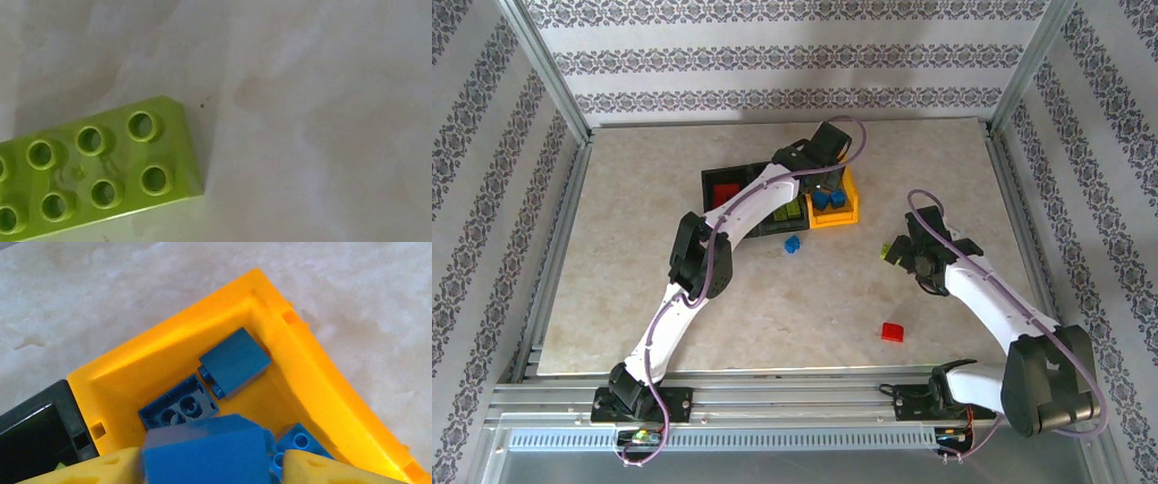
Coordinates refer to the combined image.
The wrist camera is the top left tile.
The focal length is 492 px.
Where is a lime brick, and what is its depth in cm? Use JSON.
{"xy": [90, 186], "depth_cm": 14.4}
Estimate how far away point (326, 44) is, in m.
0.155
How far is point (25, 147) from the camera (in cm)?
14.7
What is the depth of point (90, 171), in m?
0.145
